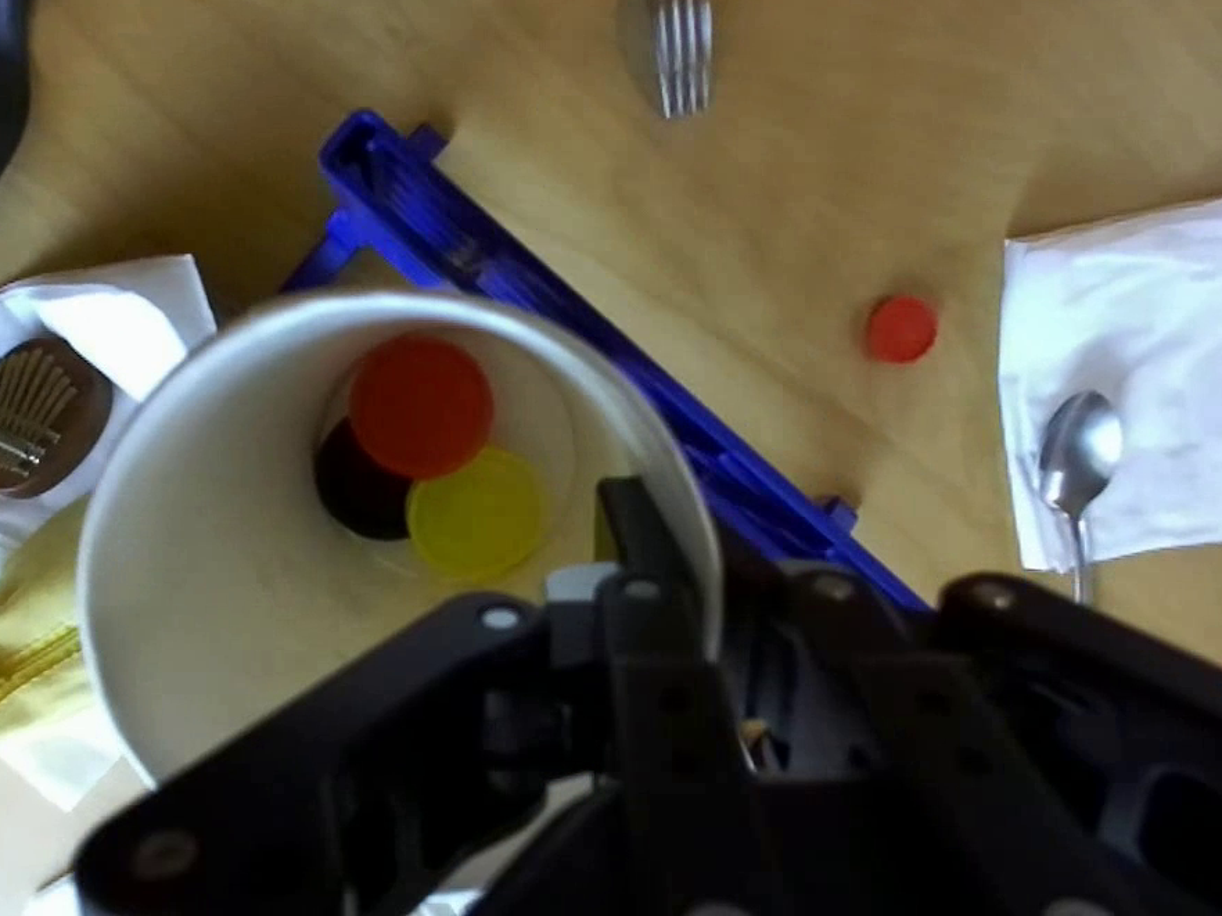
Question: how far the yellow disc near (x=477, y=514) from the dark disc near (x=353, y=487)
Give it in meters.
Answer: 0.029 meters.

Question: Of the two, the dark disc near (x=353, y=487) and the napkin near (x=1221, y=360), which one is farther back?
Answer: The napkin.

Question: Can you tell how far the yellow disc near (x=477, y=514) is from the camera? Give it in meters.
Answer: 0.222 meters.

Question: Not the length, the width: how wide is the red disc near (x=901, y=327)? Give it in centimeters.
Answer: 3.4 centimeters.

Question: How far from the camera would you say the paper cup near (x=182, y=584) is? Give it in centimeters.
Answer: 17.8 centimeters.

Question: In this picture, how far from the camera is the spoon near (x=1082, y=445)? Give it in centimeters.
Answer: 48.2 centimeters.

